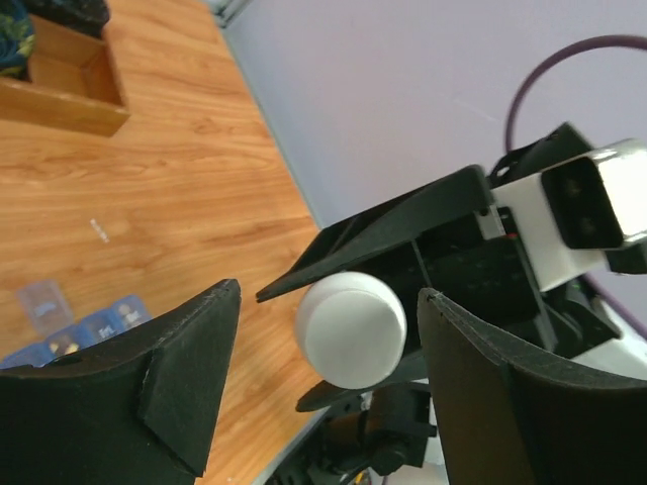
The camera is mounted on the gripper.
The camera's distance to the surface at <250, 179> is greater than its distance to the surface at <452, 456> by 20 inches.
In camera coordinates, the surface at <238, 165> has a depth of 24 inches.
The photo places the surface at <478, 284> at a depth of 8 inches.
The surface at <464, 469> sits 4 inches from the camera.
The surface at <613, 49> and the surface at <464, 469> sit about 26 inches from each other.
